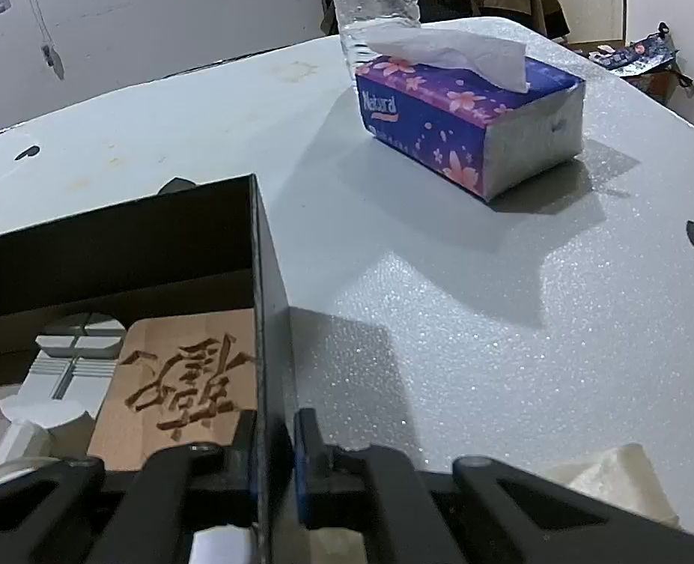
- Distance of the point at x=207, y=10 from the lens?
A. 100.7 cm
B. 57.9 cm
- A
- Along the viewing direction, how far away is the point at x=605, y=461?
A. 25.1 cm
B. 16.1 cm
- B
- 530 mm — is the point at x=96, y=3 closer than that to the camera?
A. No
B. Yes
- A
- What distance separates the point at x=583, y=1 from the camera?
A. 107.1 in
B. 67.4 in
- B
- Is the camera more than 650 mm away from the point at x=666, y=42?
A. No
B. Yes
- B
